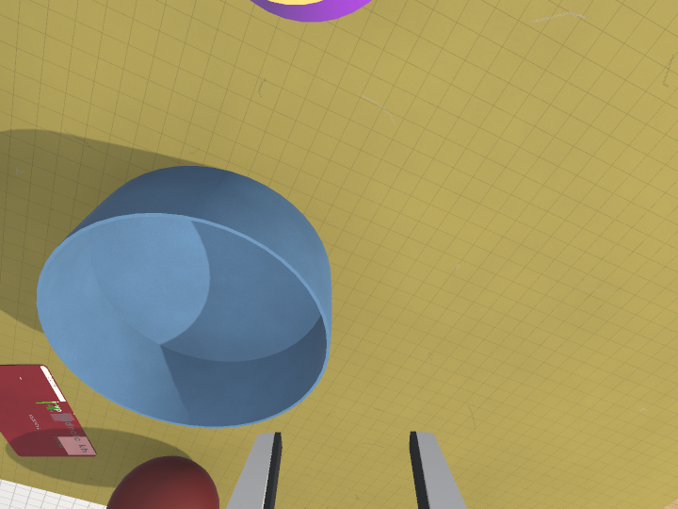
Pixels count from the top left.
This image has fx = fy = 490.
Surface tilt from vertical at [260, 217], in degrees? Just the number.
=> 1
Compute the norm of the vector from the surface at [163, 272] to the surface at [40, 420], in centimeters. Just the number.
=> 15.4
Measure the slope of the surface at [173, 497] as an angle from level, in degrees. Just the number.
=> 79
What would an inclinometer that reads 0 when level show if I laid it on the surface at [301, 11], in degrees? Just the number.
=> 63
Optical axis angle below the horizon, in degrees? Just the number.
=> 55
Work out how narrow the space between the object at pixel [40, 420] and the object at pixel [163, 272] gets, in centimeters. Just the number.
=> 6.6
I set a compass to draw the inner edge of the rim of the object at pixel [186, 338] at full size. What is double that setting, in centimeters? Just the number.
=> 11.4
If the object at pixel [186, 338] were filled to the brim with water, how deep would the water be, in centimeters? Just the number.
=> 3.9
